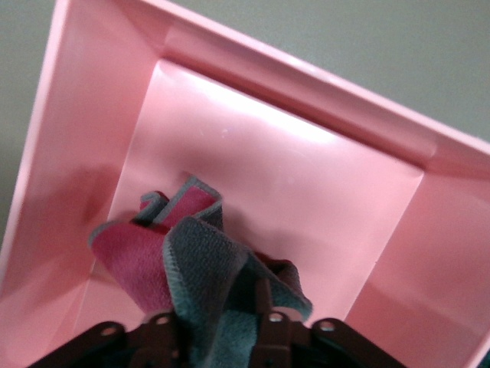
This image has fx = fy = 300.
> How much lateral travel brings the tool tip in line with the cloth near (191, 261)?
1.5 centimeters to the left
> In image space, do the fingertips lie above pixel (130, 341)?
yes
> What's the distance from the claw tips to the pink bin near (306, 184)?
11.1 centimeters
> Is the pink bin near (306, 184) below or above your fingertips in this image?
above
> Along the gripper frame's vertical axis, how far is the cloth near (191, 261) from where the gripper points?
2.6 centimeters up
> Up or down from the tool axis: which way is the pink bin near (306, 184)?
up
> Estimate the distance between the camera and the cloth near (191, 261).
14.0 centimeters
